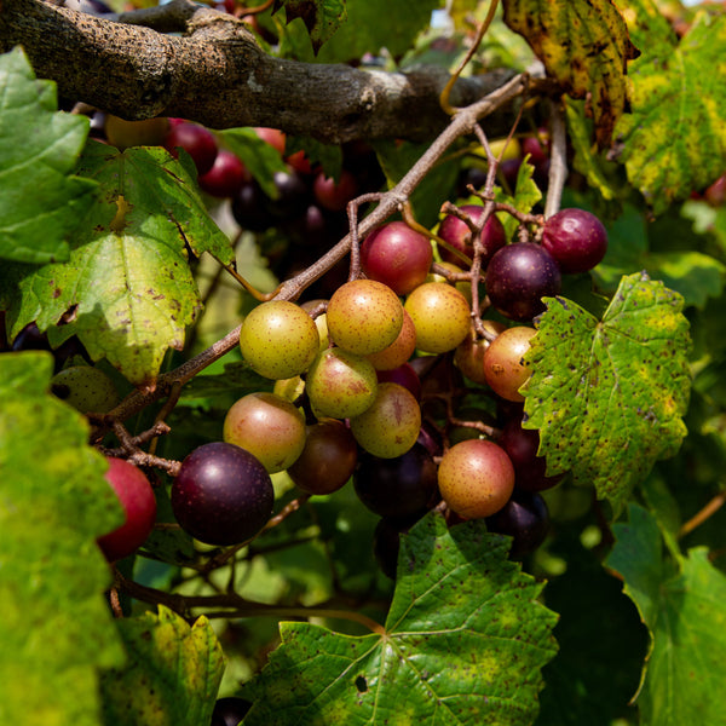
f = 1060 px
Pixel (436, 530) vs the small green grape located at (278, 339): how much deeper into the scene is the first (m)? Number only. 0.041
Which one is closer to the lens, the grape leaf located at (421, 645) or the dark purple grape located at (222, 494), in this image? dark purple grape
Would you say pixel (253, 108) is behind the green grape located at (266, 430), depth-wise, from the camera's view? Yes
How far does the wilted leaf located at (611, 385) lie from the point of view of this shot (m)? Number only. 0.297
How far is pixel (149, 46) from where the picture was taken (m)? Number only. 0.275
